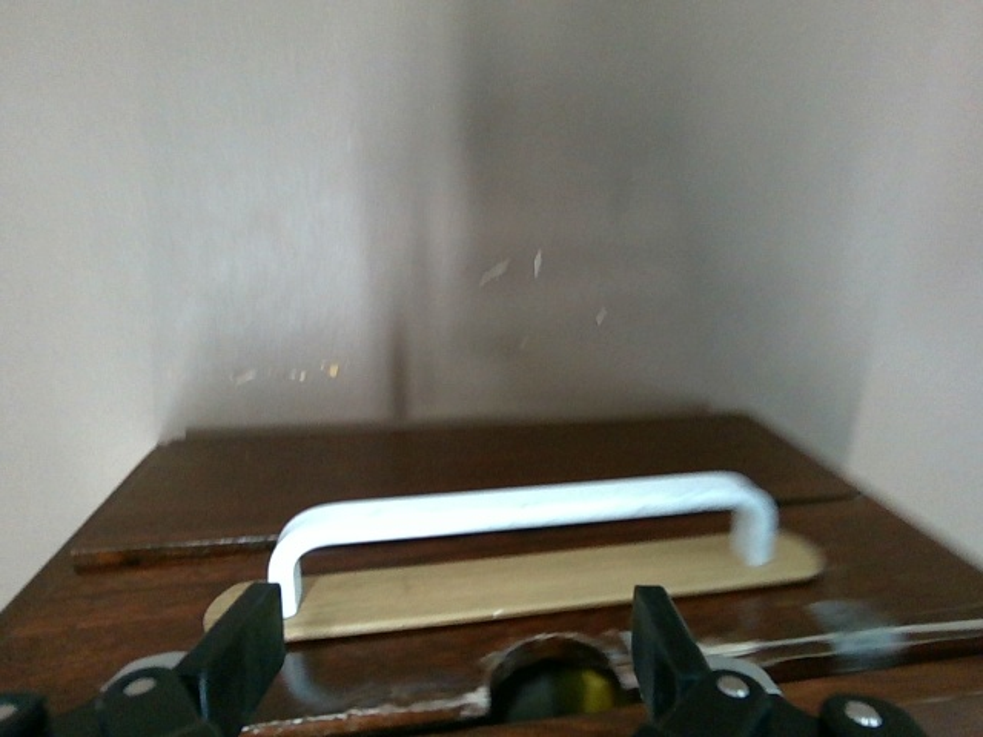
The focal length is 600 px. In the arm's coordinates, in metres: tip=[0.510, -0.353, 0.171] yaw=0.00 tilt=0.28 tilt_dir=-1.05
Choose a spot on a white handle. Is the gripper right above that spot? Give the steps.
White handle: at (432, 515)
Going straight down, the gripper lands at: (430, 385)
Offset right in the image ≈ -0.005 m
Offset up in the image ≈ 0.013 m (as if seen from straight overhead; perspective puts the point's pixel below the landing spot)
Image right, in the arm's axes = (cos(yaw), sin(yaw)) = (cos(0.00), sin(0.00)) = (1.000, 0.000)
Image up, in the arm's axes = (-sin(yaw), cos(yaw)) = (0.000, 1.000)
Move = offset right × image right + offset up × image up = -0.005 × (1.000, 0.000) + 0.013 × (0.000, 1.000) = (-0.005, 0.013) m
Target = tip + move = (0.510, -0.353) + (-0.005, 0.013) = (0.505, -0.340) m
Length of the move = √((-0.005)² + 0.013²) = 0.014 m
Lined up (within 0.02 m)? 0.014 < 0.02, so yes
